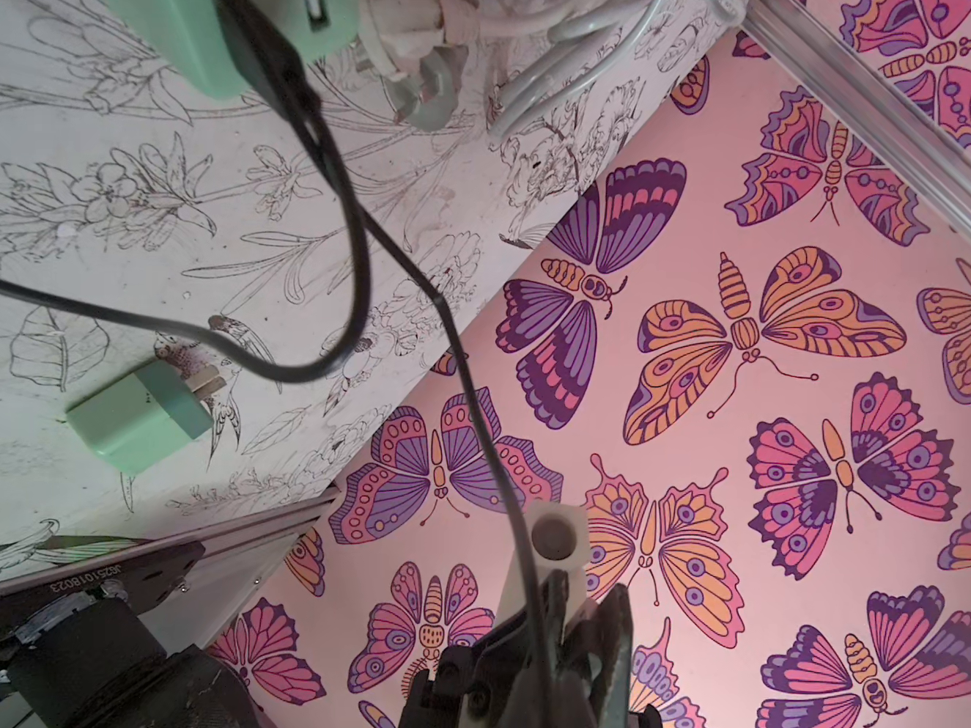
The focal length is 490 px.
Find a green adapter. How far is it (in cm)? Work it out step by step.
Position in the image: (146, 416)
Endpoints: (129, 375), (175, 450)
Size in the image = √((175 − 129)² + (450 − 375)²) = 88 px
Physical size ≈ 4.2 cm
Distance from the camera = focal length × physical size / size in the image = 490 × 4.2 / 88 = 23.4 cm
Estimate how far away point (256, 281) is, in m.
0.264
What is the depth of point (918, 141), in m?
0.532
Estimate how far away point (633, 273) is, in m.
0.590
